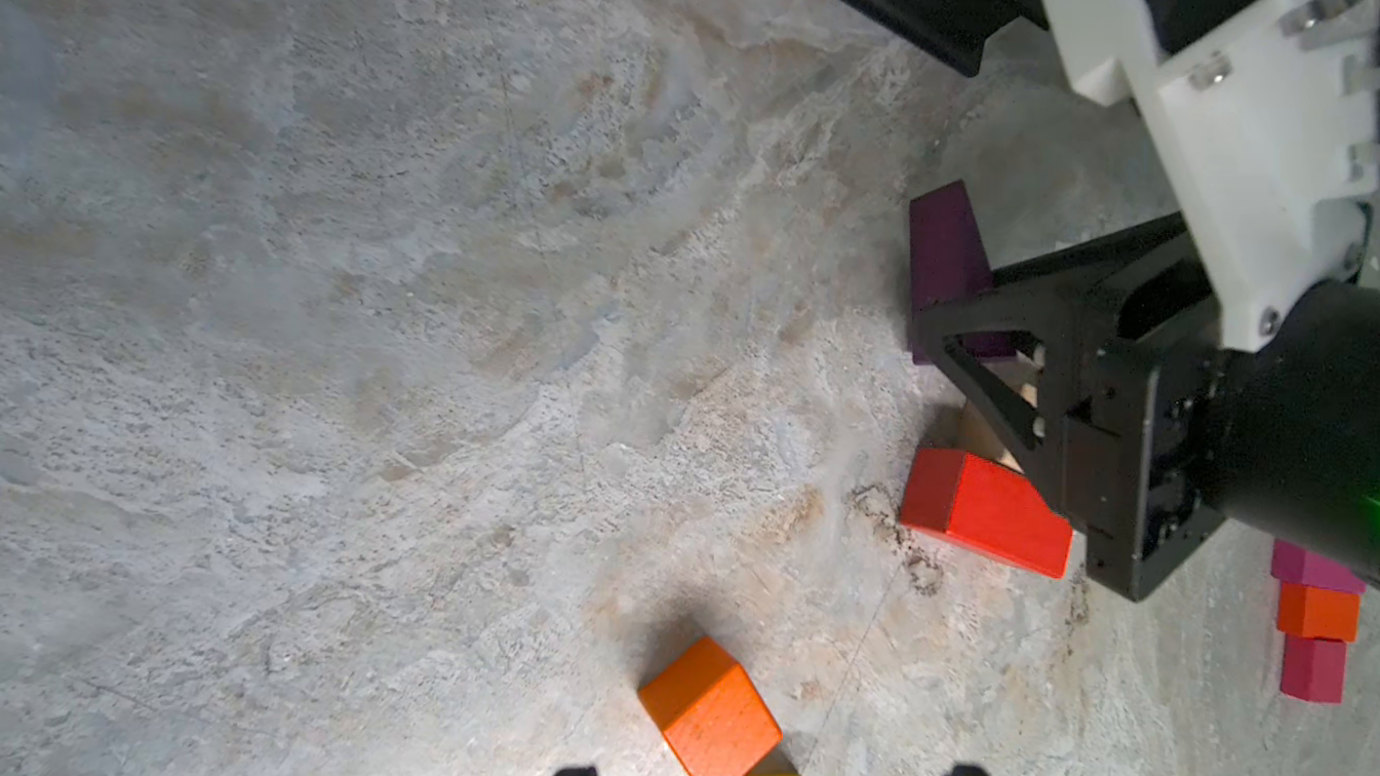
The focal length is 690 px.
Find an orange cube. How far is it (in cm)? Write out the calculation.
Pixel: (705, 705)
Edge pixels: (669, 747), (754, 690)
Size in the image = sqrt((754 - 669)^2 + (747 - 690)^2) = 102 px
Physical size ≈ 2.9 cm
Distance from the camera = focal length * physical size / size in the image = 690 * 2.9 / 102 = 19.6 cm
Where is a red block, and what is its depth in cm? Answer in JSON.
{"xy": [978, 504], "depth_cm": 25.1}
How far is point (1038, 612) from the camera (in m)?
0.294
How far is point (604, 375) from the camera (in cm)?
21.9
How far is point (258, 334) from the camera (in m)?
0.182
